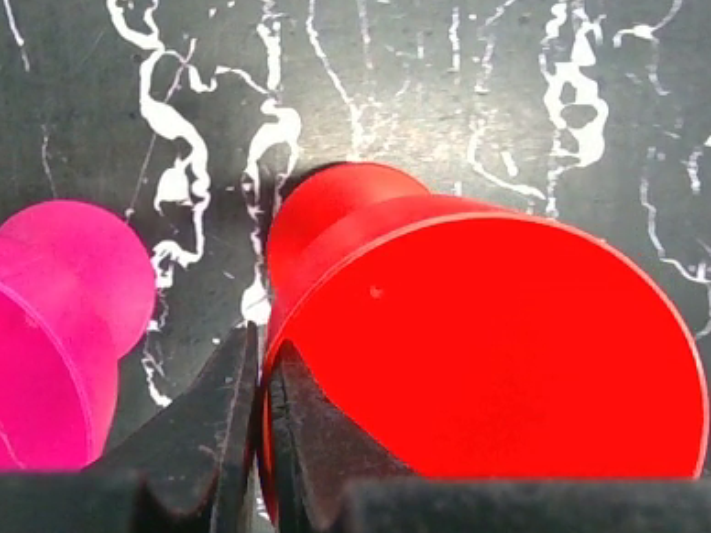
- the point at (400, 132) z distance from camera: 30.4 cm.
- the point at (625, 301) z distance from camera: 14.6 cm.
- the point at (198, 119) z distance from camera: 29.0 cm.
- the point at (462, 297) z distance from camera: 18.0 cm.
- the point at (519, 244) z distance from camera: 15.8 cm.
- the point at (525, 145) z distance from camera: 31.4 cm.
